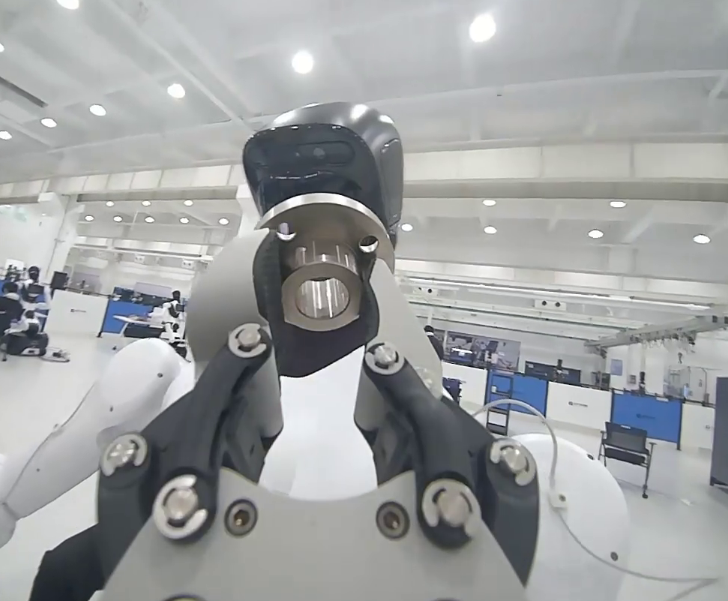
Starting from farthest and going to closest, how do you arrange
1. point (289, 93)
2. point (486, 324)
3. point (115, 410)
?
point (486, 324) → point (289, 93) → point (115, 410)

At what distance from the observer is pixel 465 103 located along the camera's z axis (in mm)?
4894

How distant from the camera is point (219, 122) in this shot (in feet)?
18.510

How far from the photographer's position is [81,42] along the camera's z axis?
401.3 centimetres

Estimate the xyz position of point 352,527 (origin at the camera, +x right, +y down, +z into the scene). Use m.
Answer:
(-0.002, 0.038, 0.062)

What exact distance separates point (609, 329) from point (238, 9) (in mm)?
8077

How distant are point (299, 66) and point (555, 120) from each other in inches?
145.96

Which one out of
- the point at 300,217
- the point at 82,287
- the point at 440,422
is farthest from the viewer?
the point at 82,287

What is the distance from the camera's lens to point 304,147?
0.320 meters

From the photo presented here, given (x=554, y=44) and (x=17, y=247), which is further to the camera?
(x=17, y=247)

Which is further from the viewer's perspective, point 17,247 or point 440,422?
point 17,247

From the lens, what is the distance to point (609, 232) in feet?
21.160

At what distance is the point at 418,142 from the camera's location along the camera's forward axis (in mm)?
5636

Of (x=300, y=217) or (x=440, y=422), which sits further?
(x=300, y=217)

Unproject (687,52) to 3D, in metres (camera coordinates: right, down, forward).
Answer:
(3.880, -2.909, 4.113)

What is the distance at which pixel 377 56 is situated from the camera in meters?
4.320

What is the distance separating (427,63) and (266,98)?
235.0 centimetres

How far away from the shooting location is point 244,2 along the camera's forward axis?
360.5cm

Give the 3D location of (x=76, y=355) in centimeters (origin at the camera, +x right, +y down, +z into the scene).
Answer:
(-449.4, 89.6, 507.9)

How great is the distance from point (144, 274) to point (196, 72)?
4.172 metres

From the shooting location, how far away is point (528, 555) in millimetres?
69

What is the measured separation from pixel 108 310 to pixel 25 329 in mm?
2018

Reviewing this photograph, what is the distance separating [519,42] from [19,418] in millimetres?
6516
